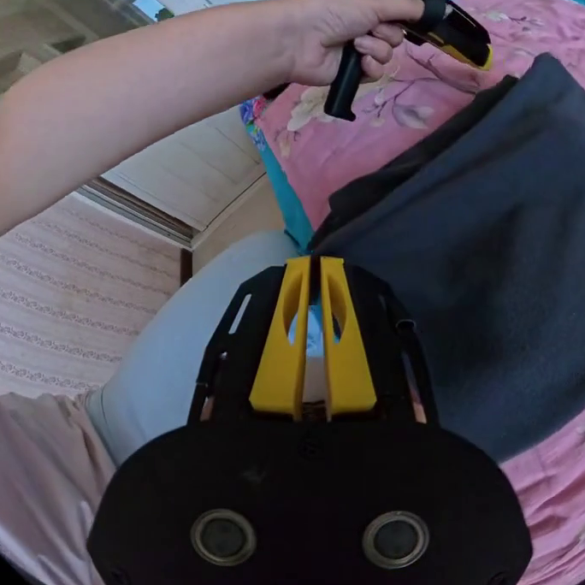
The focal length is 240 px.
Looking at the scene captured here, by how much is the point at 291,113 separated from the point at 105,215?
4.256ft

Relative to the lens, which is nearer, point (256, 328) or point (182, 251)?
point (256, 328)

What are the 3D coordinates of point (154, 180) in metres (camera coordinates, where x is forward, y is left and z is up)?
(1.125, 0.786, 0.595)

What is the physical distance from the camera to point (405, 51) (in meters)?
0.22

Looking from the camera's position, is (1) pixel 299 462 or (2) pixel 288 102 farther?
(2) pixel 288 102

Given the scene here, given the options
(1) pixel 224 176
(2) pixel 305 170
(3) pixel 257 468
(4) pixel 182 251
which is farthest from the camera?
(4) pixel 182 251

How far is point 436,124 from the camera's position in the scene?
189 mm

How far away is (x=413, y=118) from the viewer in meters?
0.21

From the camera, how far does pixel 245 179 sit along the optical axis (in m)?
1.23

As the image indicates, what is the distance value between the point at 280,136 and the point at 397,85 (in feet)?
0.76

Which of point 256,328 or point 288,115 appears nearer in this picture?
point 256,328

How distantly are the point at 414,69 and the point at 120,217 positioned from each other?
4.964ft

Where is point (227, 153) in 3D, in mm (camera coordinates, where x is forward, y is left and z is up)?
(1061, 346, 689)

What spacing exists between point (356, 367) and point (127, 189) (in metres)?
1.53

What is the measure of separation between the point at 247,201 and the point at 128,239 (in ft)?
2.42

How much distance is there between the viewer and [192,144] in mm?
988

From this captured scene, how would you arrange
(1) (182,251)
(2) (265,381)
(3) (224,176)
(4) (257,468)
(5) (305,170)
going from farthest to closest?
(1) (182,251) > (3) (224,176) > (5) (305,170) > (2) (265,381) > (4) (257,468)

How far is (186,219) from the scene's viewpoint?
1409mm

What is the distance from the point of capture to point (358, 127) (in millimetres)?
257

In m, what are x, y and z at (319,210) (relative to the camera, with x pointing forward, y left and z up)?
(0.311, -0.036, 0.110)

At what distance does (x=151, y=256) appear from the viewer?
51.23 inches

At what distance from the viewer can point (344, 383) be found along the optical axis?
2.65 inches

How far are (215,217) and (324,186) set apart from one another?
1.30 m
